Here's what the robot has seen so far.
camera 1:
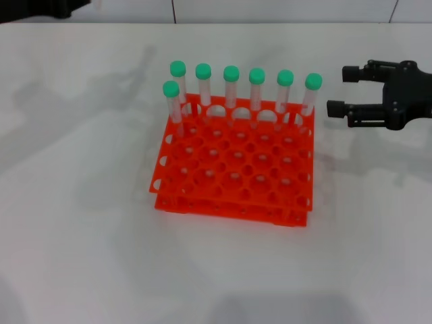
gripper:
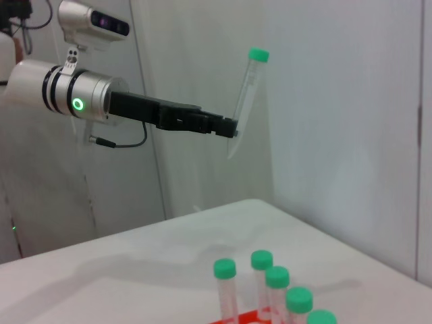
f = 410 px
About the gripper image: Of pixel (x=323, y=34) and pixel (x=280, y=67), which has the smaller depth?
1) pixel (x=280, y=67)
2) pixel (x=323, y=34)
2) pixel (x=323, y=34)
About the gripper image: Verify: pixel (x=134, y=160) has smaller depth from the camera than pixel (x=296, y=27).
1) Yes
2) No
2) No
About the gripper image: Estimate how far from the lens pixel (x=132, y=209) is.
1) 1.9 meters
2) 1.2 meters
1) 1.9 meters
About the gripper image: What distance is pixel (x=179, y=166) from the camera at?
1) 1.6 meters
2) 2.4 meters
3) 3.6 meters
1) 1.6 meters
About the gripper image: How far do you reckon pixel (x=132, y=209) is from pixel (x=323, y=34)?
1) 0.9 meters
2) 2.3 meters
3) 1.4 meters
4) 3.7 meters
3) 1.4 meters
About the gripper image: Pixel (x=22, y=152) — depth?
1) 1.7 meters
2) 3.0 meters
1) 1.7 meters
